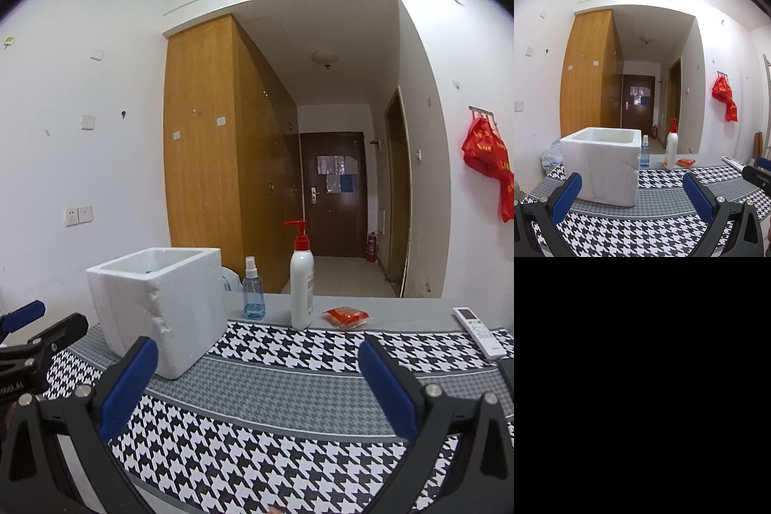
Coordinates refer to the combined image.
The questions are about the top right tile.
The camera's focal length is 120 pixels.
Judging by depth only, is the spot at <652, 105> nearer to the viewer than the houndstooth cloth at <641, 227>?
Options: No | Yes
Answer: No
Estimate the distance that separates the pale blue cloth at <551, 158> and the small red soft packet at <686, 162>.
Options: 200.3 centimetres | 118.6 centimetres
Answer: 118.6 centimetres
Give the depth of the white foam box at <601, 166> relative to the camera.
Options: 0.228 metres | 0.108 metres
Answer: 0.228 metres
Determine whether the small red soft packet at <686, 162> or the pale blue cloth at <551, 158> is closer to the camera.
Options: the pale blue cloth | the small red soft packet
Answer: the small red soft packet
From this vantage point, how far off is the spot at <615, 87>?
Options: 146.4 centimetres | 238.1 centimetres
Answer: 238.1 centimetres
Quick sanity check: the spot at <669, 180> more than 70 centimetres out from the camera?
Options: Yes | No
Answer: No
